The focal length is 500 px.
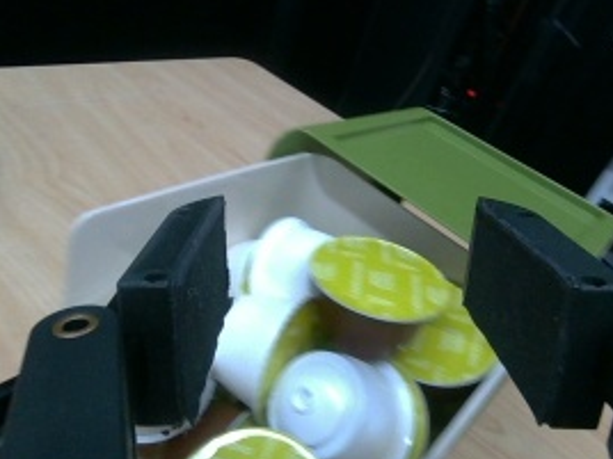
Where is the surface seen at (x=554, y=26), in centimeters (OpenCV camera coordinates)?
(77.4, -63.6, 153.5)

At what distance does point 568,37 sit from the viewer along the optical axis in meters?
1.603

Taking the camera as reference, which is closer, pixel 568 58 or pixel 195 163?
pixel 195 163

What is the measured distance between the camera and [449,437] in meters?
0.141

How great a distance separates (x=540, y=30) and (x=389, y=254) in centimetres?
164.7

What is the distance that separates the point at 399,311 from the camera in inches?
6.66

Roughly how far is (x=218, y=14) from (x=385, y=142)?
1.058 m

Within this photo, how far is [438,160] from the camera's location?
10.77 inches

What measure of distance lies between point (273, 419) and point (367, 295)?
5.4cm

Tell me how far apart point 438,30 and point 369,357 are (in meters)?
1.422

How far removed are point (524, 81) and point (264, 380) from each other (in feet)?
5.503

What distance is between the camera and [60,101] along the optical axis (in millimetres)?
463

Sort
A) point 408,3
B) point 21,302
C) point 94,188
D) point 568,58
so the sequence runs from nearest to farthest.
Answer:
1. point 21,302
2. point 94,188
3. point 408,3
4. point 568,58

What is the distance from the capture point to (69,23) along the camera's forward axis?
2.988 feet

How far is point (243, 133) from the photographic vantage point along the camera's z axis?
515 millimetres

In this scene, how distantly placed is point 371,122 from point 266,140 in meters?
0.253

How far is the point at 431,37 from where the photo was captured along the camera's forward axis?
1.434 m

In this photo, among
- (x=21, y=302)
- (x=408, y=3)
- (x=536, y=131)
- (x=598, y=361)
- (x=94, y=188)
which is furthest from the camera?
(x=536, y=131)

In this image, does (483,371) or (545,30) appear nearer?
(483,371)

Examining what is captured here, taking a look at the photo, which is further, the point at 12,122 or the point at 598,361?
the point at 12,122

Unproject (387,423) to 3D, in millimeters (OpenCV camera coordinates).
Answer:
(28, 66, 172)

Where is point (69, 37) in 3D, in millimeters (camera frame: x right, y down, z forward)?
(-451, -366, 924)

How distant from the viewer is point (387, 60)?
152.4cm
